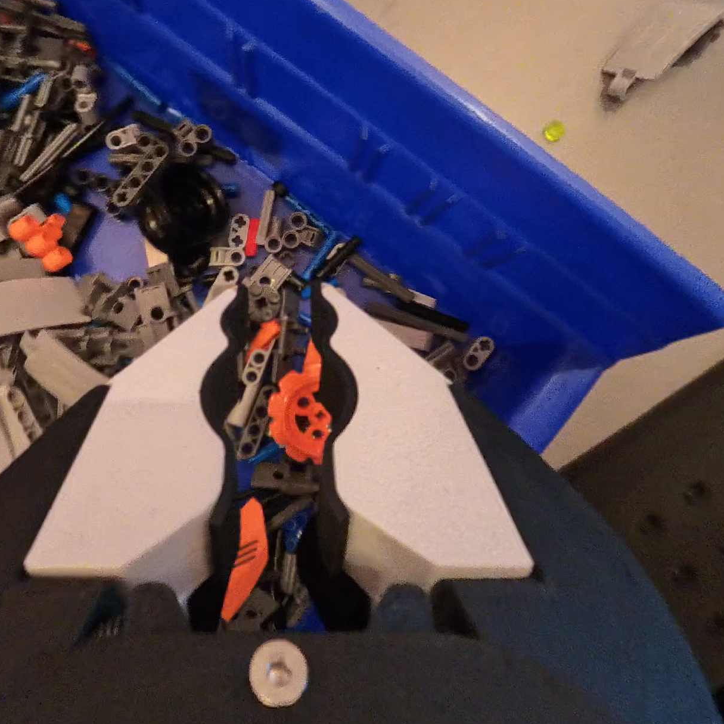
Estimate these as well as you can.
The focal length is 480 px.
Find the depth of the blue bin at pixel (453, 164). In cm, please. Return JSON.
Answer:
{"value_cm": 12.5}
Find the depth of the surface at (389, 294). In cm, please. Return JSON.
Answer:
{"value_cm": 20.1}
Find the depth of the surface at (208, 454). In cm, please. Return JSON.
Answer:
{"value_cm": 7.7}
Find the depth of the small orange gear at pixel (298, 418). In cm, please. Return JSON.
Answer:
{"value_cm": 19.3}
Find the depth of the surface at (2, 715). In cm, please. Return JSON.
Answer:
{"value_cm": 4.2}
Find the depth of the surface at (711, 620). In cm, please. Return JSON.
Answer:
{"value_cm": 21.7}
